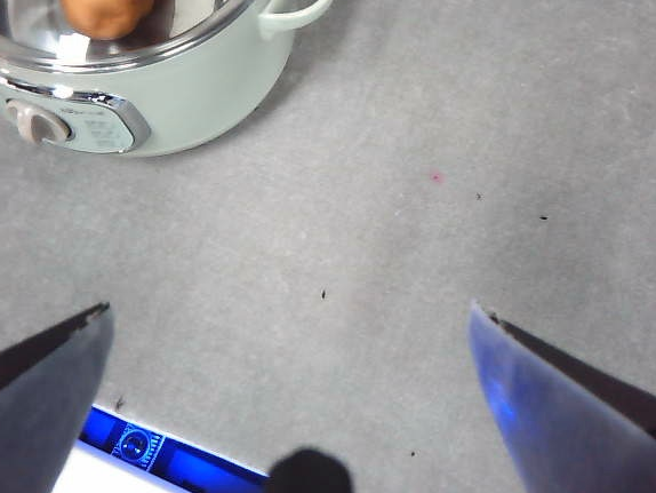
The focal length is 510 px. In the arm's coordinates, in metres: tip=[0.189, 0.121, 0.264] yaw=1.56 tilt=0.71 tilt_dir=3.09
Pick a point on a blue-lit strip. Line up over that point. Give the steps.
Blue-lit strip: pixel (143, 448)
Spot straight below the gripper: (285, 370)
Offset right in the picture ≈ -0.020 m
Offset up in the picture ≈ -0.025 m
Picture right, in the arm's axes = (cos(yaw), sin(yaw)) = (cos(1.56), sin(1.56)) = (0.011, 1.000)
Picture up, in the arm's axes = (-sin(yaw), cos(yaw)) = (-1.000, 0.011)
Move = offset right × picture right + offset up × picture up = -0.020 × (0.011, 1.000) + (-0.025) × (-1.000, 0.011) = (0.025, -0.020) m
Target = tip + move = (0.189, 0.121) + (0.025, -0.020) = (0.214, 0.101) m
Distance to move = √(0.025² + (-0.020)²) = 0.032 m
Lined up before the move (within 0.02 m)? 0.032 ≥ 0.02, so no
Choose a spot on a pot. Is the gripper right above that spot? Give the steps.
Pot: pixel (190, 82)
Spot straight below the gripper: (285, 370)
Offset right in the picture ≈ -0.063 m
Offset up in the picture ≈ 0.163 m
Picture right, in the arm's axes = (cos(yaw), sin(yaw)) = (cos(1.56), sin(1.56)) = (0.011, 1.000)
Picture up, in the arm's axes = (-sin(yaw), cos(yaw)) = (-1.000, 0.011)
Move = offset right × picture right + offset up × picture up = -0.063 × (0.011, 1.000) + 0.163 × (-1.000, 0.011) = (-0.164, -0.061) m
Target = tip + move = (0.189, 0.121) + (-0.164, -0.061) = (0.025, 0.060) m
Distance to move = √((-0.164)² + (-0.061)²) = 0.175 m
Lined up (within 0.02 m)? 0.175 ≥ 0.02, so no
